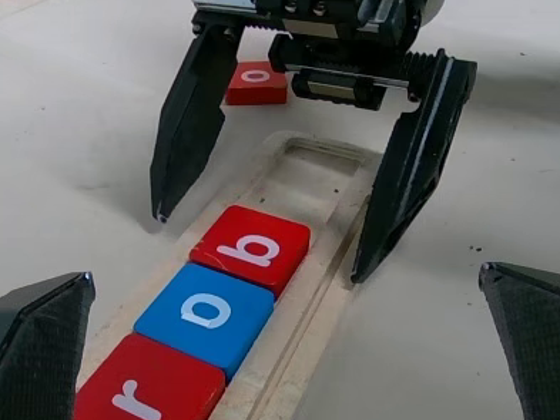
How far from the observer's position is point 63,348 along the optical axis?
0.084 m

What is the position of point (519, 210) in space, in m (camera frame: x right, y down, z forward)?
(0.091, 0.000, 0.220)

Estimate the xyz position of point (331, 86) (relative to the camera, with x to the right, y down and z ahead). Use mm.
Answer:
(19, -45, 214)

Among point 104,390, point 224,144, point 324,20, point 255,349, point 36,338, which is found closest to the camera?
point 36,338

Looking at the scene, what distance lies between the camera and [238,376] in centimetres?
14.6

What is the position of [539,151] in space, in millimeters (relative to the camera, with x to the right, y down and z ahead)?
(112, -25, 255)

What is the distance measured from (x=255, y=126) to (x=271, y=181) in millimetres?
49

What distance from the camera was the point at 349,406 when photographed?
5.79 inches

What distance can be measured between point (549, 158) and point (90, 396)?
0.212 meters

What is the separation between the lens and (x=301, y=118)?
269 millimetres

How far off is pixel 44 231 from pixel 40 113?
93 millimetres

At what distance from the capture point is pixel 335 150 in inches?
9.43

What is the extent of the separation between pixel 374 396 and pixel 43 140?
7.23 inches

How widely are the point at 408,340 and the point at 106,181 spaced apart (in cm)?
13.2

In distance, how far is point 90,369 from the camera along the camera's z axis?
0.148 m

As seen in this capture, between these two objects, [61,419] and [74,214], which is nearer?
[61,419]

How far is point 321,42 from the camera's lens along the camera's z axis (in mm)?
206

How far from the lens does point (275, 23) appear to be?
0.197m

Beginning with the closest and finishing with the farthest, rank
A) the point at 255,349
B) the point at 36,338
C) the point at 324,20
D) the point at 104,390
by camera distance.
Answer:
the point at 36,338, the point at 104,390, the point at 255,349, the point at 324,20

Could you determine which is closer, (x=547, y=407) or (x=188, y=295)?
(x=547, y=407)

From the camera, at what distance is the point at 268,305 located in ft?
0.530

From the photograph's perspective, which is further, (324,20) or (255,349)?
(324,20)

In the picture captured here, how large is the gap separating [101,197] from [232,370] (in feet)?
0.339
